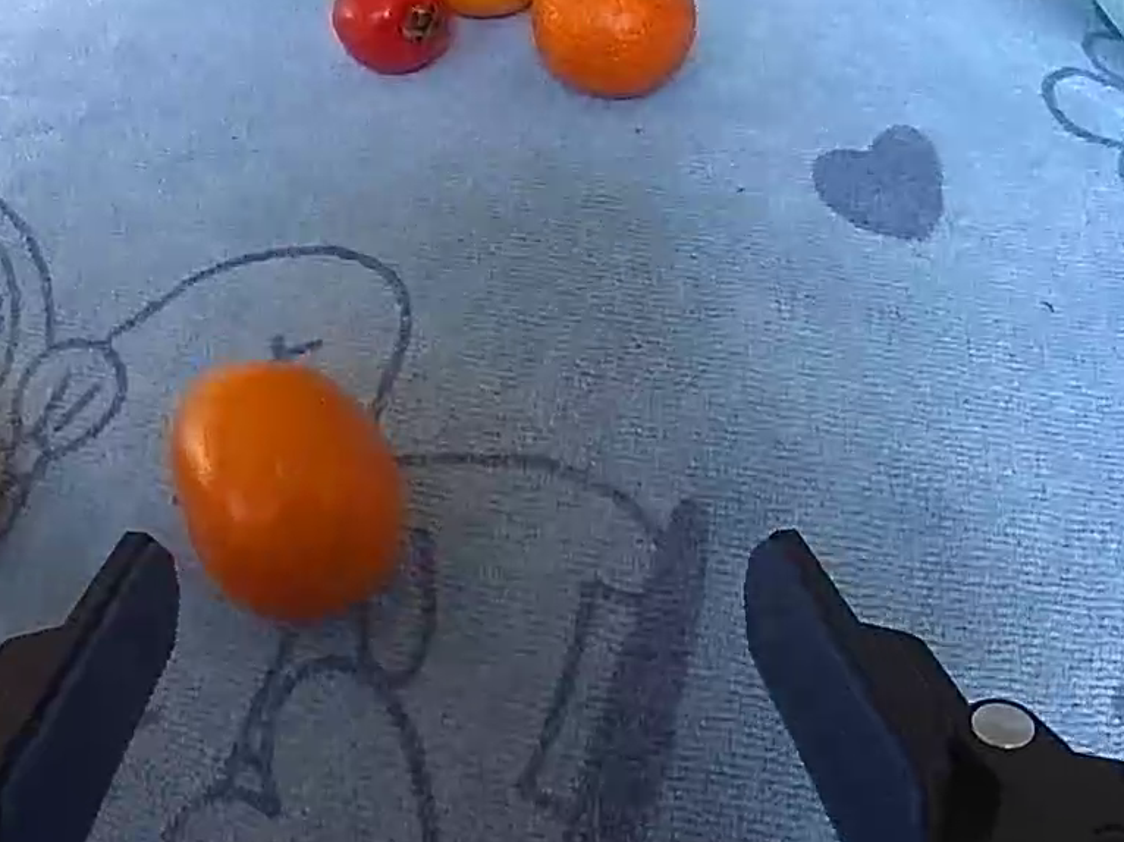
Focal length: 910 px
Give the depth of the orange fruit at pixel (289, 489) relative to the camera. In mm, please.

120 mm

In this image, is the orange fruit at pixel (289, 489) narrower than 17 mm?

No

